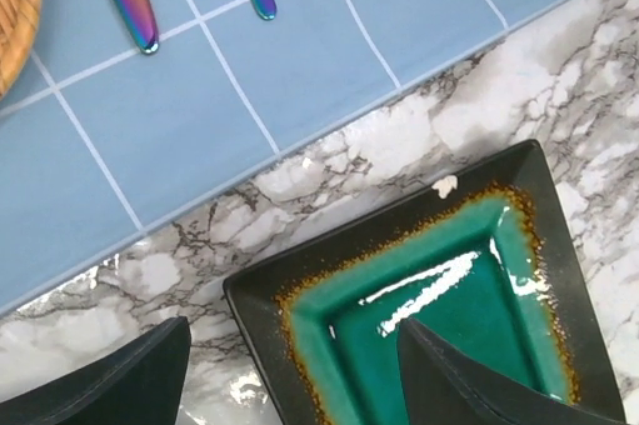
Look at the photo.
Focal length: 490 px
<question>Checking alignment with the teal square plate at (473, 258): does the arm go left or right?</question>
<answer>right</answer>
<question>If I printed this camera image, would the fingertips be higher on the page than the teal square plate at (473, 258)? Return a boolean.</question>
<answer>false</answer>
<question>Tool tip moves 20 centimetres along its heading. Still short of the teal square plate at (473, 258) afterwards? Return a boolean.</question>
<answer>false</answer>
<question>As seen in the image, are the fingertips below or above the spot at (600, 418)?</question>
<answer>above</answer>
